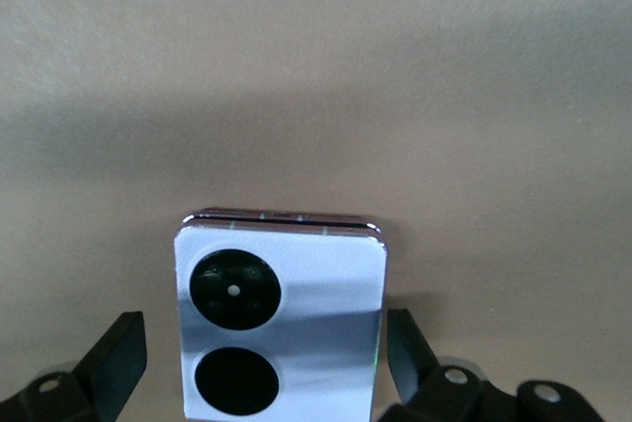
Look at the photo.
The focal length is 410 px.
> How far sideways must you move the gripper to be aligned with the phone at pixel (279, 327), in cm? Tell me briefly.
From here, 0.5 centimeters to the right.
